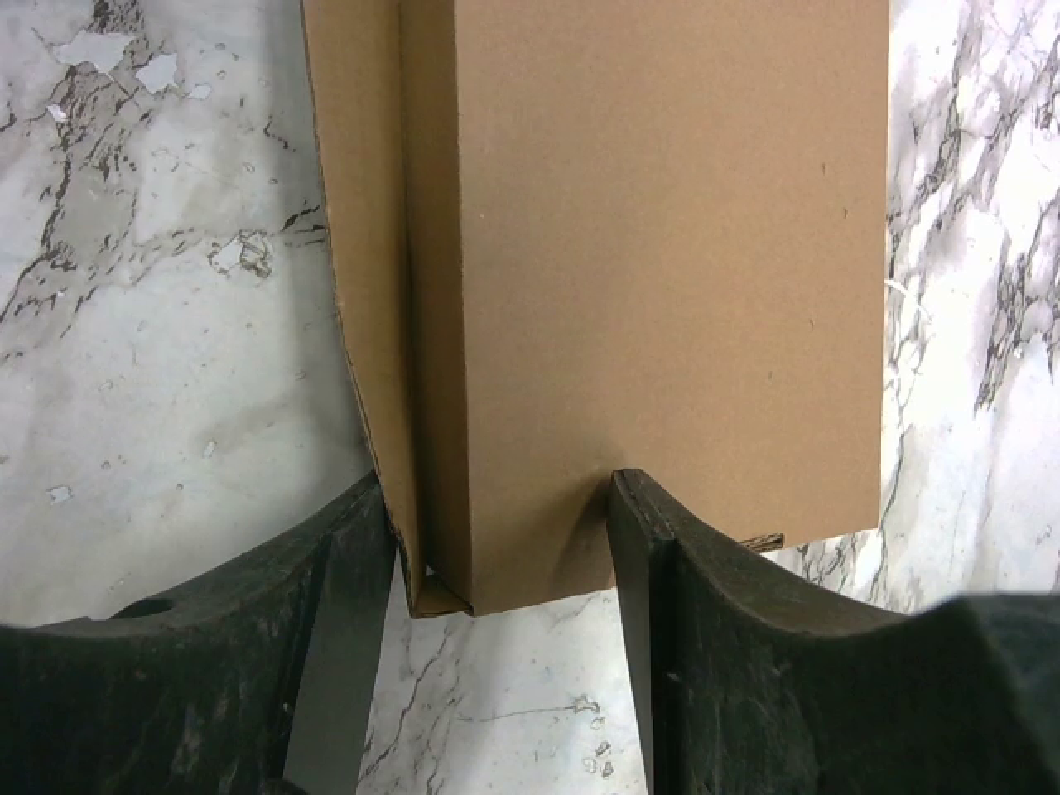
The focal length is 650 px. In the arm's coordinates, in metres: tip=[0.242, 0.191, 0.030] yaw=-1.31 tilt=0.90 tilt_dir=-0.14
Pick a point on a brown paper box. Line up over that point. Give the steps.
Brown paper box: at (631, 191)
Spot straight below the gripper: (503, 480)
Offset right in the image ≈ 0.026 m
Offset up in the image ≈ 0.064 m
Image right, in the arm's axes = (cos(yaw), sin(yaw)) = (cos(-1.31), sin(-1.31)) = (0.258, -0.966)
Image up, in the arm's axes = (-sin(yaw), cos(yaw)) = (0.966, 0.258)
Move = offset right * image right + offset up * image up = 0.026 * (0.258, -0.966) + 0.064 * (0.966, 0.258) = (0.069, -0.009) m
Target = tip + move = (0.242, 0.191) + (0.069, -0.009) = (0.311, 0.182) m
Distance to move = sqrt(0.069^2 + (-0.009)^2) = 0.070 m
Lined up before moving (within 0.02 m)? 0.070 >= 0.02, so no
